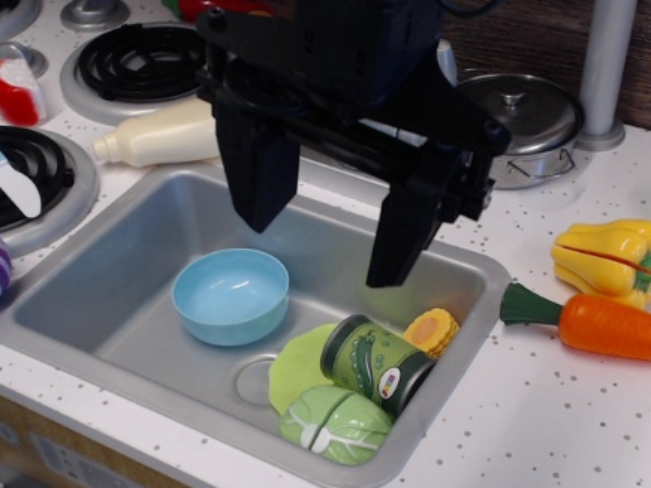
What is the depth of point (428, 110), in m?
0.260
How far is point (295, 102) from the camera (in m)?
0.283
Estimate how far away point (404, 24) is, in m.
0.249
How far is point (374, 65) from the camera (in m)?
0.247
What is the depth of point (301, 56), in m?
0.256
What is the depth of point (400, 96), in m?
0.262
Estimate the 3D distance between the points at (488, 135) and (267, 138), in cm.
7.8
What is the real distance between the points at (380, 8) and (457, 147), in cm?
5.0
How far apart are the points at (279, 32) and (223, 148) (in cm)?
4.0
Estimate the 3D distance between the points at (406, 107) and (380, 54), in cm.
1.9
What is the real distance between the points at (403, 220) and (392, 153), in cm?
2.1
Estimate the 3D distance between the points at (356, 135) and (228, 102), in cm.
4.0
